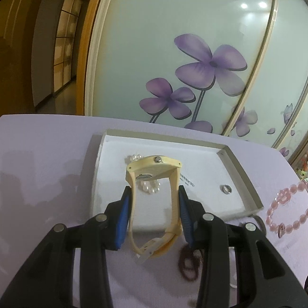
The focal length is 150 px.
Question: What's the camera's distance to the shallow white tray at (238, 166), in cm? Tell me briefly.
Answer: The camera is 29 cm from the shallow white tray at (238, 166).

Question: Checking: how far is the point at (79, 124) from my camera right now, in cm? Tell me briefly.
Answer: It's 30 cm away.

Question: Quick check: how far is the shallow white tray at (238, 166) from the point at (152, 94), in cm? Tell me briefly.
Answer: approx 51 cm

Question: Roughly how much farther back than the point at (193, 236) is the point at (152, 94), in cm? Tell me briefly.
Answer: Around 57 cm deeper.

